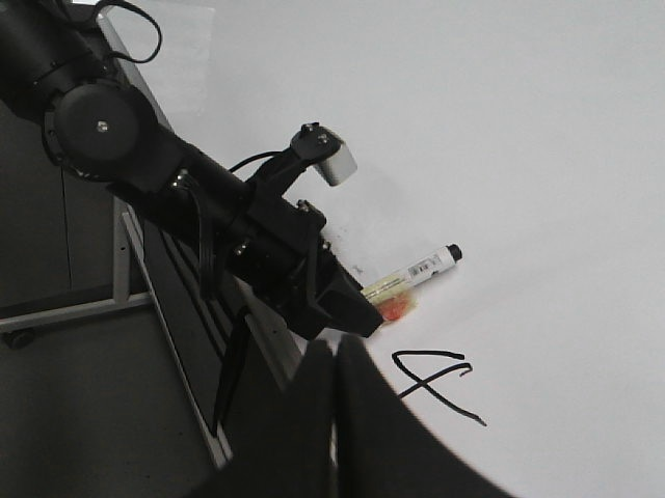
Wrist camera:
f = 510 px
Prompt: depth from camera for the point at 574,66
Response: 16.7 inches

Prompt: How far from the camera would you say the point at 552,120 is?
Response: 16.2 inches

Prompt: Distance of the point at 368,182 from camera < 10 inches? (yes/no)
Response: No

Prompt: Distance of the point at 49,324 from the lens?
Response: 56.5 inches

Prompt: what depth is the point at 8,408 at
Response: 50.6 inches

Prompt: Can you estimate how far the point at 368,182 is from the point at 585,134?
Response: 7.0 inches

Prompt: If you stretched a string from the point at 552,120 straight to the point at 105,222, how long would it be?
Response: 42.4 inches

Prompt: depth from camera for the point at 585,134
Response: 15.5 inches

